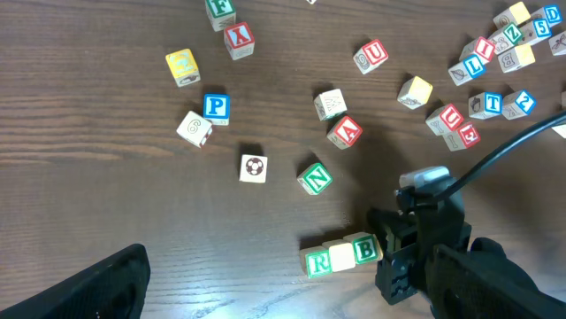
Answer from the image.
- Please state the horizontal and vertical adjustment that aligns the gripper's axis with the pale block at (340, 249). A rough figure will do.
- The sideways and vertical offset from the gripper's axis to the pale block at (340, 249) is 7 centimetres right and 18 centimetres down.
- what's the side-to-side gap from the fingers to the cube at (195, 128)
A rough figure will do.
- For the fingers to line up with the cube at (195, 128), the hand should shift 10 centimetres left.
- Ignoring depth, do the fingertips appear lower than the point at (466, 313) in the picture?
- No.
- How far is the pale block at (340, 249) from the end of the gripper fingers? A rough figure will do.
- The Euclidean distance from the gripper fingertips to the pale block at (340, 249) is 27 centimetres.
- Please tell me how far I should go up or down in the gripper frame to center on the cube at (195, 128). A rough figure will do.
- The up/down offset of the cube at (195, 128) from the tool axis, in the gripper's frame, is 4 centimetres down.
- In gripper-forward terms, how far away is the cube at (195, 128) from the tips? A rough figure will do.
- Moving straight along its axis, the tool tip reaches the level of the cube at (195, 128) after 24 centimetres.
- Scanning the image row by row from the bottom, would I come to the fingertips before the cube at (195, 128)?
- Yes.
